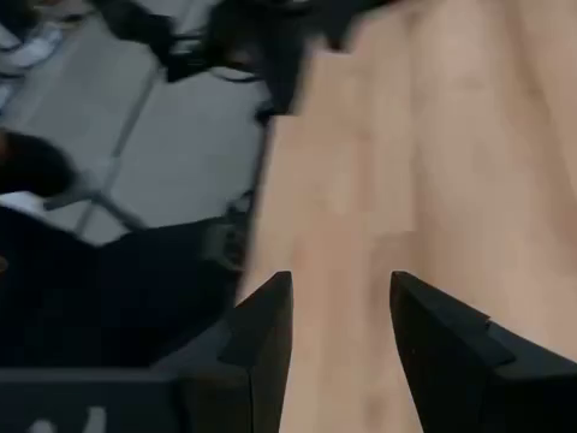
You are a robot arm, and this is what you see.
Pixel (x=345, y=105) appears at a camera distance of 523 mm.
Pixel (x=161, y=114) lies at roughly 2460 mm from the camera.
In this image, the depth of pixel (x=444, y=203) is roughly 379 mm.
